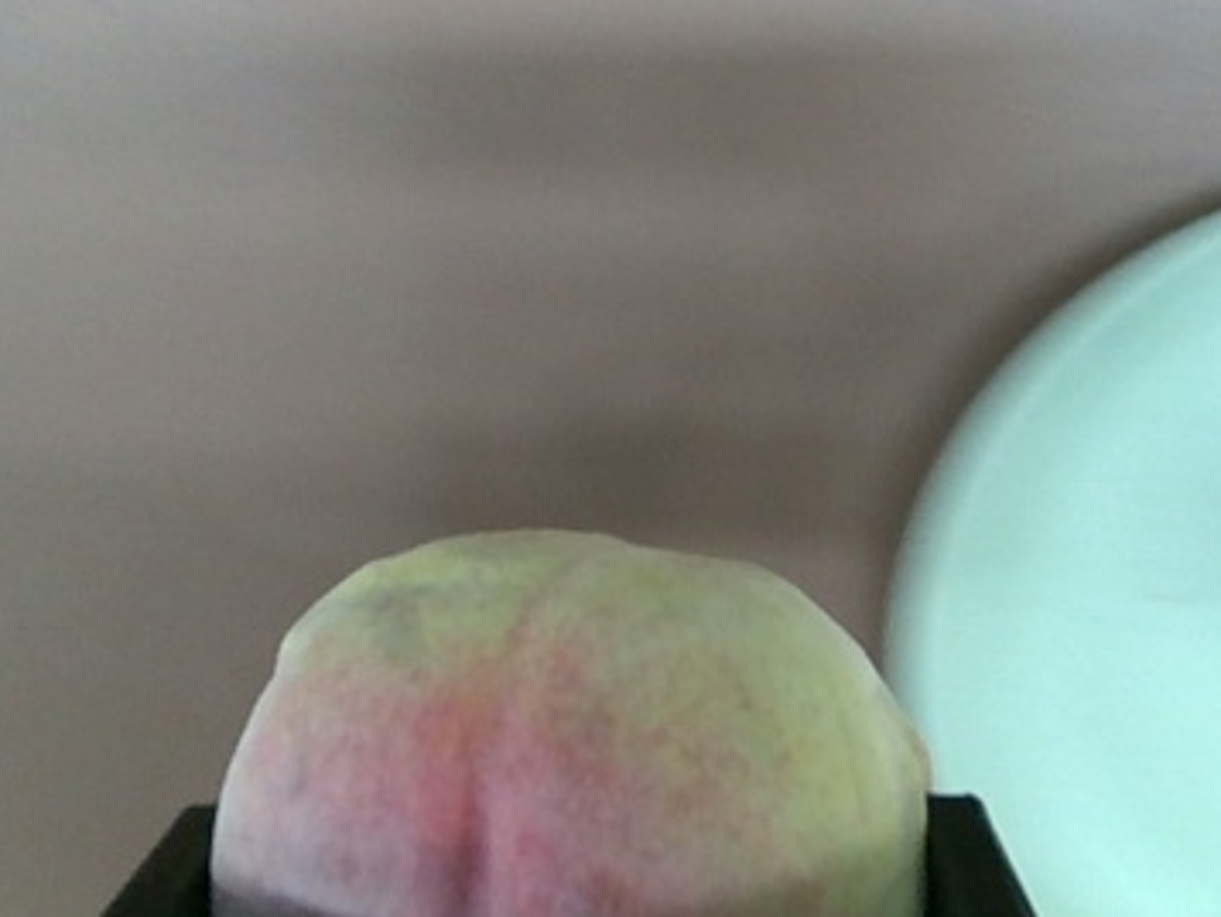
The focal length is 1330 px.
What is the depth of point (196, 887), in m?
0.135
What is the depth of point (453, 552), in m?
0.146
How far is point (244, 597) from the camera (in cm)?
37.0
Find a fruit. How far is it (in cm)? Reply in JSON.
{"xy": [569, 822], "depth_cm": 11.9}
